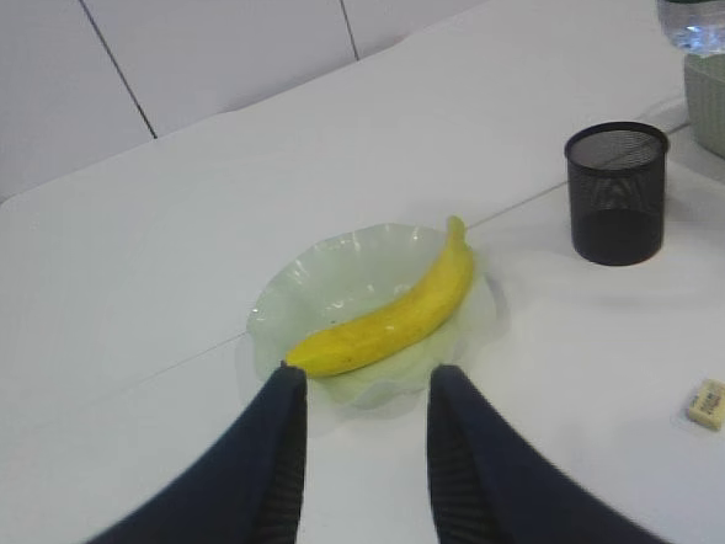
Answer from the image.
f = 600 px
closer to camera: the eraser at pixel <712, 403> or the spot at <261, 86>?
the eraser at pixel <712, 403>
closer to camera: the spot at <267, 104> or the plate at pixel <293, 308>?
the plate at pixel <293, 308>
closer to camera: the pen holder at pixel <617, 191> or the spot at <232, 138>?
the pen holder at pixel <617, 191>
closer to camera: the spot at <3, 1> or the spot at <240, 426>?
the spot at <240, 426>
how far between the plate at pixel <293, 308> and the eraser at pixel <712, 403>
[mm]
344 millimeters
